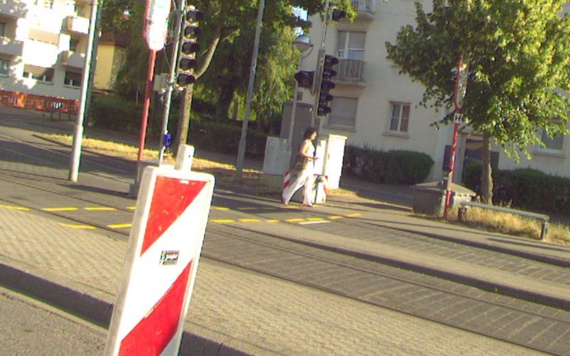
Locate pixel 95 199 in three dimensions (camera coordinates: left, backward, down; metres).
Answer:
(3.11, -11.60, 0.32)

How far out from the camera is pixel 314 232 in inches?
431

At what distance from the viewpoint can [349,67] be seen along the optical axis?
29292mm

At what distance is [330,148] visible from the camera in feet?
60.1

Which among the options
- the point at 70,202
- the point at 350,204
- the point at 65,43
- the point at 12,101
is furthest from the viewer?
the point at 65,43

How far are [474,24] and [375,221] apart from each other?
14.8ft

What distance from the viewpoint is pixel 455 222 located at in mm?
14702

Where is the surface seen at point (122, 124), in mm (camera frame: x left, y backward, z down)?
(7497, -32254, -2441)

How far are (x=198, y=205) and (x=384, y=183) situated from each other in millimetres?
13272

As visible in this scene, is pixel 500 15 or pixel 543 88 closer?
pixel 500 15

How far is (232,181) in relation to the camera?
16.9 metres

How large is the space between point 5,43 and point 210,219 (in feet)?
151

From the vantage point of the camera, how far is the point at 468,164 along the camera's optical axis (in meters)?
23.5

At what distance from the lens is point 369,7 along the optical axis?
29.4 metres

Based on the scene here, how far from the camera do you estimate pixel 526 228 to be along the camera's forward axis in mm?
14391

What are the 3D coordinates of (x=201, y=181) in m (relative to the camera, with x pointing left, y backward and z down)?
(1.99, -16.69, 0.07)

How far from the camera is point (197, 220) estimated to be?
10610 mm

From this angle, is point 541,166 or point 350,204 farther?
point 541,166

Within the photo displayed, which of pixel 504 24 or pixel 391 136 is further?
pixel 391 136

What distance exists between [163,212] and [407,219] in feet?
19.0

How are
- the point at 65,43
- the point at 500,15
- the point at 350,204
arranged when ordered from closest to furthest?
1. the point at 500,15
2. the point at 350,204
3. the point at 65,43

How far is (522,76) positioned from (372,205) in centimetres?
455

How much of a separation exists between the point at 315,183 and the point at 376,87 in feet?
50.1
